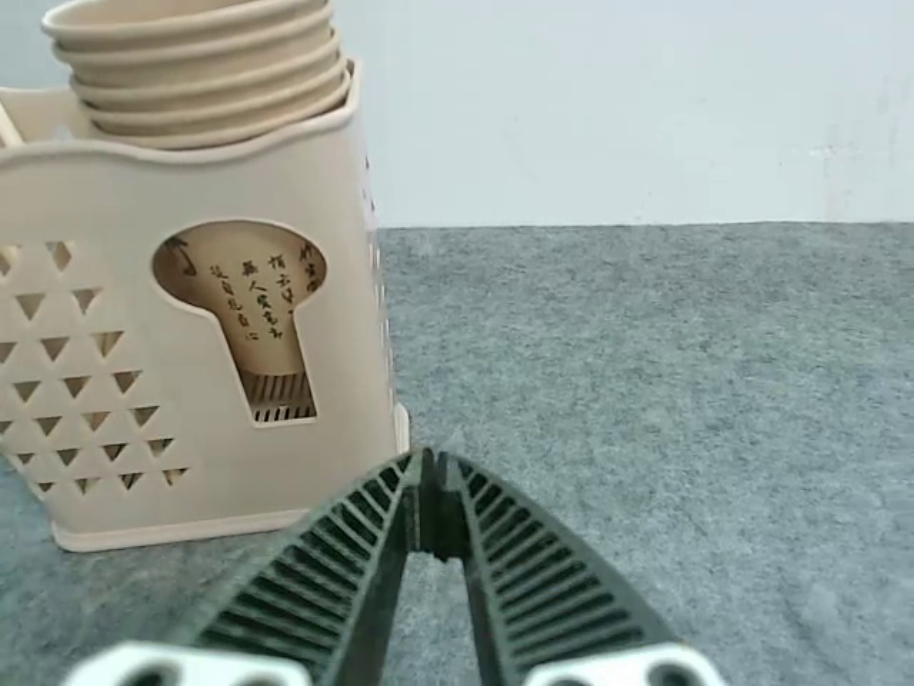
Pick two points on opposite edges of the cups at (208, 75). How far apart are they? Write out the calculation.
True span ~ 6.7 cm
Endpoints: (72, 75), (346, 75)
Span in the image = 346 - 72 = 274 px
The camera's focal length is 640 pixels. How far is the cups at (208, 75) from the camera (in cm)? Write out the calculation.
Distance = focal length * true span / span in the image = 640 * 6.7 / 274 = 15.6 cm
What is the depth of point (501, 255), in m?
0.430
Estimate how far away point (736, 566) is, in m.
0.236
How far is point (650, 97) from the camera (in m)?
0.409
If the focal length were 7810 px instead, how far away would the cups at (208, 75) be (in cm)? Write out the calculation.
Distance = focal length * true span / span in the image = 7810 * 6.7 / 274 = 191.0 cm
